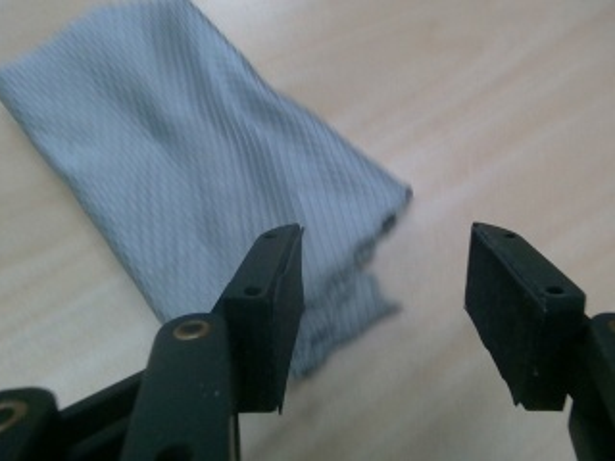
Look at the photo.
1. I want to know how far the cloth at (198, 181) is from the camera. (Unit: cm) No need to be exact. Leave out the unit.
15
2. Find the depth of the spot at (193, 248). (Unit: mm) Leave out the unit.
140
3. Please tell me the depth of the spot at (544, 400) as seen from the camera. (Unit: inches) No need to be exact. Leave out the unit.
3
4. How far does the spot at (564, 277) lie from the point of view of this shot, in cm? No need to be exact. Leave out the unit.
7
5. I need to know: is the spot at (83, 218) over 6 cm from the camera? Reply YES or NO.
YES
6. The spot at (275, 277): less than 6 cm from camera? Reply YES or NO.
NO
